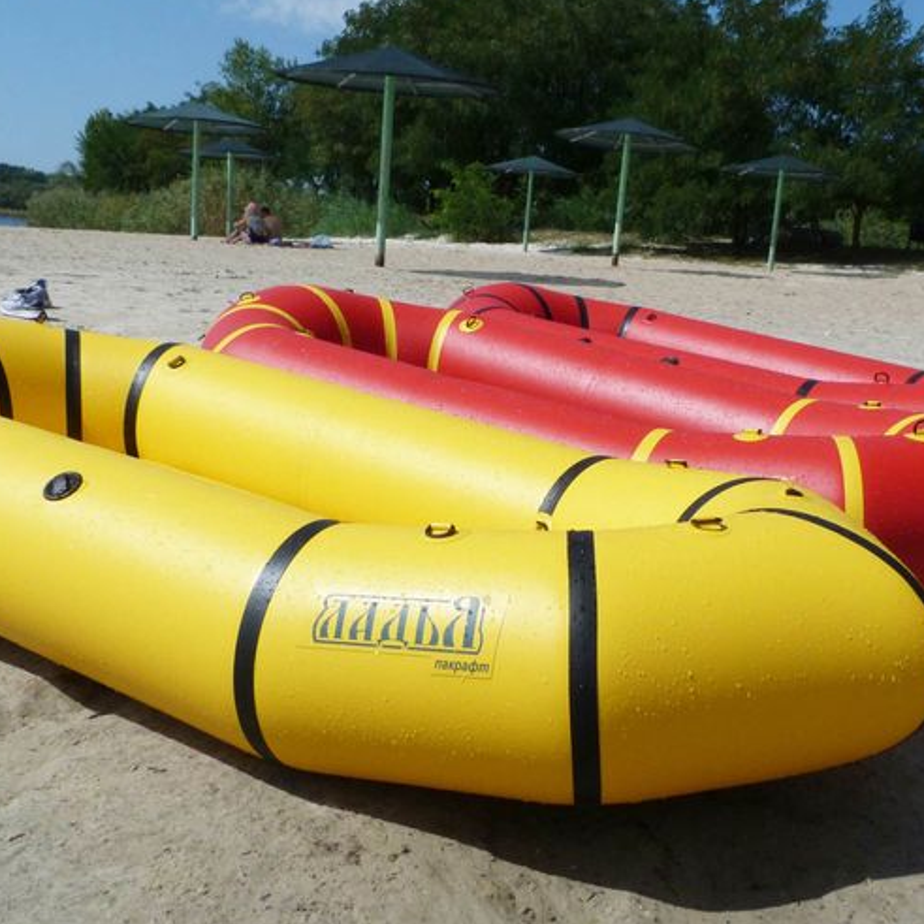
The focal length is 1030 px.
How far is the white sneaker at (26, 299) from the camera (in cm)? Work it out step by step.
Edge pixels: (0, 305), (53, 305)
Real size across the line of sight ≈ 33.9 cm
Size in pixels = 53 - 0 = 53 px
Distance = focal length * real size / size in pixels = 1030 * 33.9 / 53 = 658.8 cm
